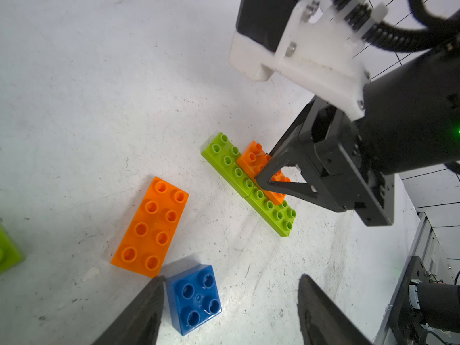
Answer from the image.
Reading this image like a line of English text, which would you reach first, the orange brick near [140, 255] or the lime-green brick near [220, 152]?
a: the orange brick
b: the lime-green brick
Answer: a
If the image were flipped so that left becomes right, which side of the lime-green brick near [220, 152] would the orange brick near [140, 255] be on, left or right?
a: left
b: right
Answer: b
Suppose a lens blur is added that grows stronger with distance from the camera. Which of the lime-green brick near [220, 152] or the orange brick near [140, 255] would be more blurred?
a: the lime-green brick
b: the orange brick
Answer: a
